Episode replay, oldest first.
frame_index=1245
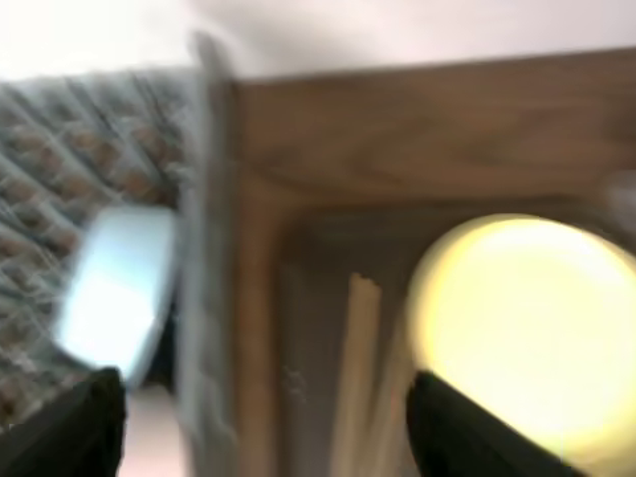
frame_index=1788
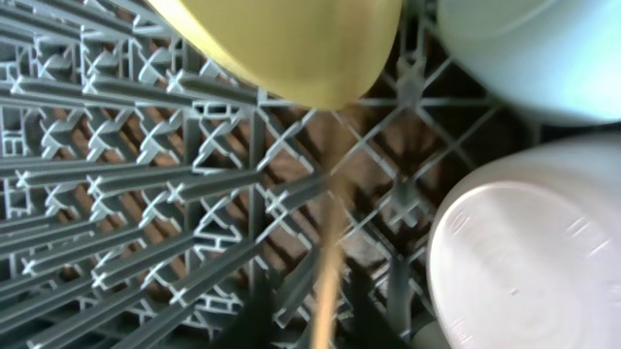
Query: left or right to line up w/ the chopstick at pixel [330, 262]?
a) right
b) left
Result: a
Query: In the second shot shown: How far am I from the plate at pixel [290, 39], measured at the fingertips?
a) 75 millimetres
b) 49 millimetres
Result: a
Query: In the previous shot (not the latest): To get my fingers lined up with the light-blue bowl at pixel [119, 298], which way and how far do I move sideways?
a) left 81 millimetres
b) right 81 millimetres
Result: a
